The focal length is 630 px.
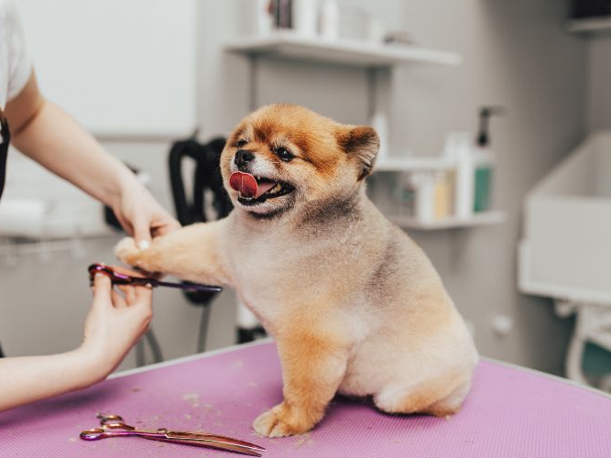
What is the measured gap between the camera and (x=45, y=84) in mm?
1486

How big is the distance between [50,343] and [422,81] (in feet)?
5.35

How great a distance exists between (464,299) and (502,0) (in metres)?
1.28

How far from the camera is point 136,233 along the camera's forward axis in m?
0.90

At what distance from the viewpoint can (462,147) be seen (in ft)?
7.60

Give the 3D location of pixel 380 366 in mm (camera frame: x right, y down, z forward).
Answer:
(92, 169, 774)

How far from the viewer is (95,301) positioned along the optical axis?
802 mm

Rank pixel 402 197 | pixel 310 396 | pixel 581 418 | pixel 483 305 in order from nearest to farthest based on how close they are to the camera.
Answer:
1. pixel 310 396
2. pixel 581 418
3. pixel 402 197
4. pixel 483 305

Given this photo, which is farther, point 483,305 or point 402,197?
point 483,305

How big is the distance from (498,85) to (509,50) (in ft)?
0.56

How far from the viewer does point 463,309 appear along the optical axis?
8.75 feet

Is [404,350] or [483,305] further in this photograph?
[483,305]

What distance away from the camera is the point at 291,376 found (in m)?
0.73

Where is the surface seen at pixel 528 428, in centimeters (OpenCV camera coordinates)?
(29, 26, 83)

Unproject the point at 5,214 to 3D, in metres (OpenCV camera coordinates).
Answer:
(-0.67, -0.03, 1.37)

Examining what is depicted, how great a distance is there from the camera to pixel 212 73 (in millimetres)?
1816

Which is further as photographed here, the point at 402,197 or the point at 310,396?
the point at 402,197

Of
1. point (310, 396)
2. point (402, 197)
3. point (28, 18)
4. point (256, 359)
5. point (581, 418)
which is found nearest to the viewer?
point (310, 396)

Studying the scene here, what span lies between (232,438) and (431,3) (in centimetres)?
211

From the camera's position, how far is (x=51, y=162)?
99 centimetres

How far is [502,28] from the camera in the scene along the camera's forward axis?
2734mm

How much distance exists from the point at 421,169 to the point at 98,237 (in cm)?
114

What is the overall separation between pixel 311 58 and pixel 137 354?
3.49 ft
